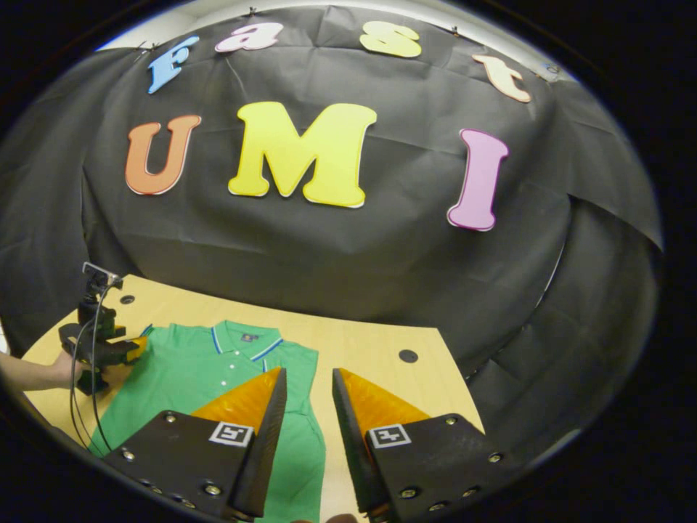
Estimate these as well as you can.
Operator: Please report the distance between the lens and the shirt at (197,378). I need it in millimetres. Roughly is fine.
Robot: Around 327 mm
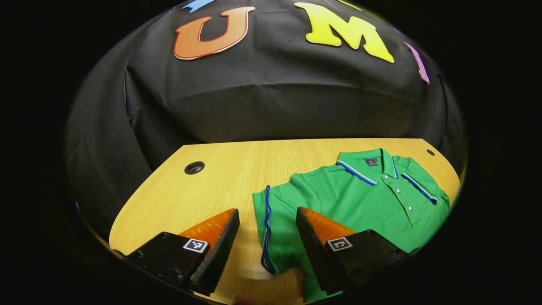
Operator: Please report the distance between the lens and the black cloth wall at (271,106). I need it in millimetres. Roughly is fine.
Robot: Around 348 mm
